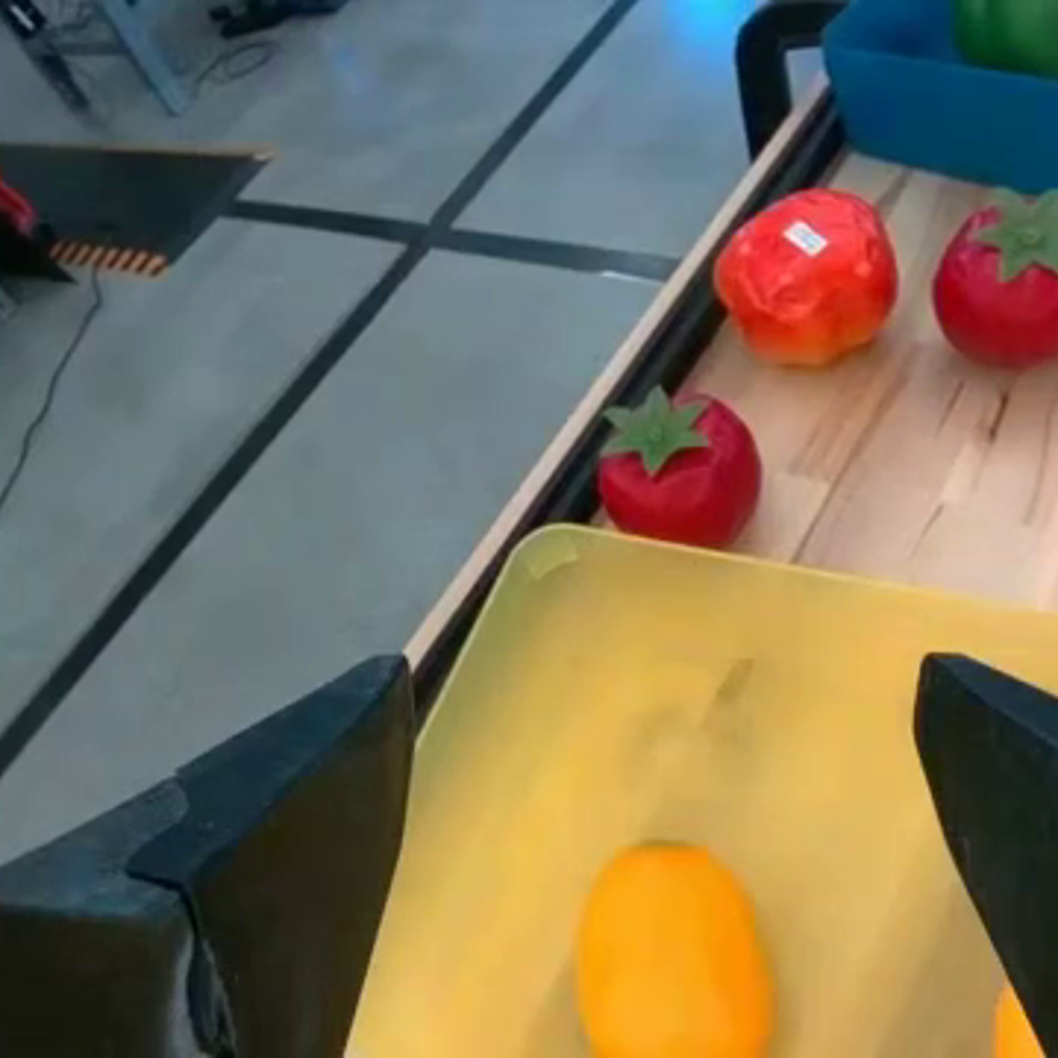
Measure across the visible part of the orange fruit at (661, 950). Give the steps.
Physical size ≈ 5.4 cm
Edge pixels: (580, 950), (762, 950)
Apparent size = 762 − 580 = 182 px
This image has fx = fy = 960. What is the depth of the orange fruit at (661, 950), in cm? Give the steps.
Distance from the camera = focal length × physical size ÷ apparent size = 960 × 5.4 ÷ 182 = 28.5 cm
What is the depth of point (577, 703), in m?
0.386
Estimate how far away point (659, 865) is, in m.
0.291
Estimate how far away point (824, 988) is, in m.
0.303
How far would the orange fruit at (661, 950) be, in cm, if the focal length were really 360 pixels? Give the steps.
Distance from the camera = focal length × physical size ÷ apparent size = 360 × 5.4 ÷ 182 = 10.7 cm
